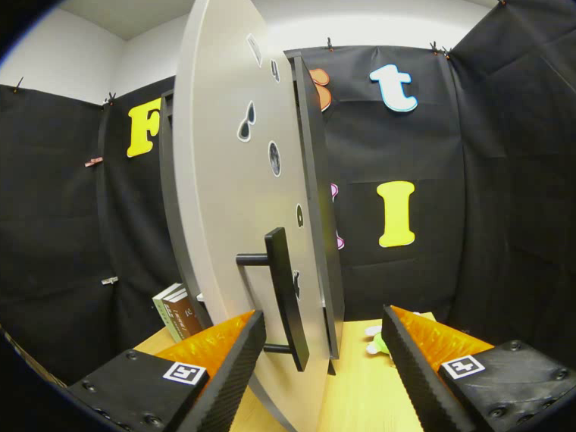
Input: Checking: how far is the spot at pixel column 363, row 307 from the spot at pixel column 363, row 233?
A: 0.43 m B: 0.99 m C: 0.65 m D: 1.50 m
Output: A
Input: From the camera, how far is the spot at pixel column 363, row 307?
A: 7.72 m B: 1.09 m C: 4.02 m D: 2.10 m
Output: B
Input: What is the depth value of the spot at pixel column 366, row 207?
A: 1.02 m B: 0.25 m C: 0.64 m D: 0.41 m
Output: A
